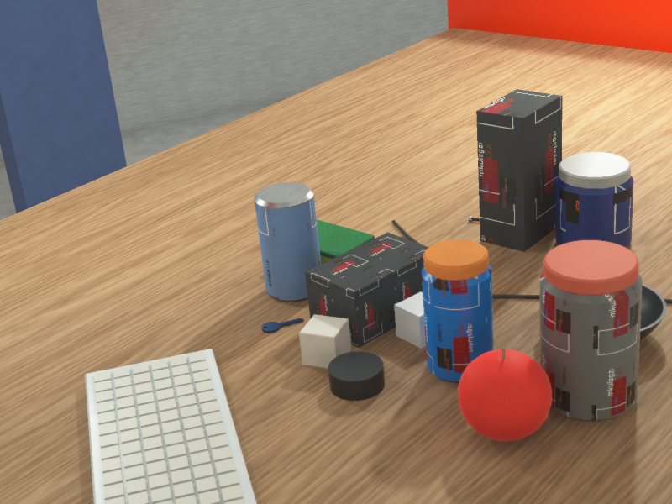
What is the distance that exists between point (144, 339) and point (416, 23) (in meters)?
3.987

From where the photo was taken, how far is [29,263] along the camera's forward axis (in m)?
1.364

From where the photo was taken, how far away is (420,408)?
3.281 feet

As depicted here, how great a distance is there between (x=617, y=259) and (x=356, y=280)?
11.19 inches

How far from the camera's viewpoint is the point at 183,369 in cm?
106.7

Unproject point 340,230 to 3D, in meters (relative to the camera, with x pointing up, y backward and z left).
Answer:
(0.026, -1.284, -0.006)

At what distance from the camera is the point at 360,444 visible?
0.958 meters

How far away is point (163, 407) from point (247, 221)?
0.458 metres

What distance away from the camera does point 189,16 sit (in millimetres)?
4476

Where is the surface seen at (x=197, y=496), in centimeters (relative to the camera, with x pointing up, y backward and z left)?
(-20.3, -88.9, 11.4)

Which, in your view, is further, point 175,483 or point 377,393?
point 377,393

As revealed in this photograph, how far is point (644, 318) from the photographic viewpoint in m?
1.086

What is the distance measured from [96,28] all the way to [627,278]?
3195 millimetres

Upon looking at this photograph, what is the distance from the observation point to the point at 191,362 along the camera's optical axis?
107.9 centimetres

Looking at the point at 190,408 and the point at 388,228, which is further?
the point at 388,228

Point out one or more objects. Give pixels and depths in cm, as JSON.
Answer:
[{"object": "can", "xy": [287, 238], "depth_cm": 117.1}]

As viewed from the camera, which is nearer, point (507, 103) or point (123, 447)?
point (123, 447)

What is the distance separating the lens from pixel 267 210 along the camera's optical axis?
116.1cm
